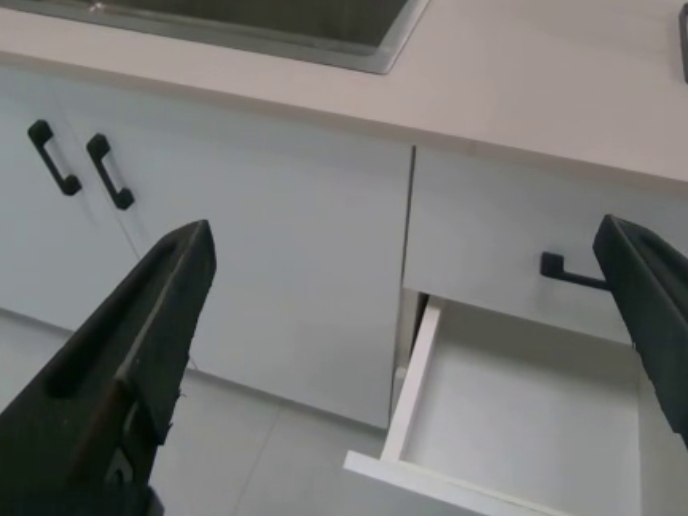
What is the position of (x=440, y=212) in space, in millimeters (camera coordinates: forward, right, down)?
(492, 91, -43)

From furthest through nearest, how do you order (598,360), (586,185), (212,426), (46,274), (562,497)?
(212,426), (46,274), (598,360), (562,497), (586,185)

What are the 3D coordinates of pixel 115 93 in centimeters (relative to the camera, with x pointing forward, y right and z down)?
(50.3, -21.7, -15.6)

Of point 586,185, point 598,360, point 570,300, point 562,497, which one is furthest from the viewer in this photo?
point 598,360

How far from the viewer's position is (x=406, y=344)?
0.70 m

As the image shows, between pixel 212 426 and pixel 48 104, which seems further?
pixel 212 426

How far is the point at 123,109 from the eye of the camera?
51.9 cm

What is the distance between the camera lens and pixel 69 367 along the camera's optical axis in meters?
0.08

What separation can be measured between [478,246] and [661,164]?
0.18 metres

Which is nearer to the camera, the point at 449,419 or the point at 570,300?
the point at 570,300

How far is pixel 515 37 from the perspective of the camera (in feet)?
1.71

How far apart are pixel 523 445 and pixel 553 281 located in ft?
0.87

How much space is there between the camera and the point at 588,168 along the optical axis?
0.39m

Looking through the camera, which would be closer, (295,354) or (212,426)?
(295,354)

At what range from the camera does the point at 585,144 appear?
399 mm

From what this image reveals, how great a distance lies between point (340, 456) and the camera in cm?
100.9

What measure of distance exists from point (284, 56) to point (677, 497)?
1.939 ft

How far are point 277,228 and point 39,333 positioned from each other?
87.0 centimetres

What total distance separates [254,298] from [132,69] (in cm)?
34.9

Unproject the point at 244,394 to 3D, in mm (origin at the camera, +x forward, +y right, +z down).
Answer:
(1091, -207, 282)

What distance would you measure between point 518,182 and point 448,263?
0.452 ft

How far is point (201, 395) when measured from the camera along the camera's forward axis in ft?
3.58

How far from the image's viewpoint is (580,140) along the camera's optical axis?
402 millimetres
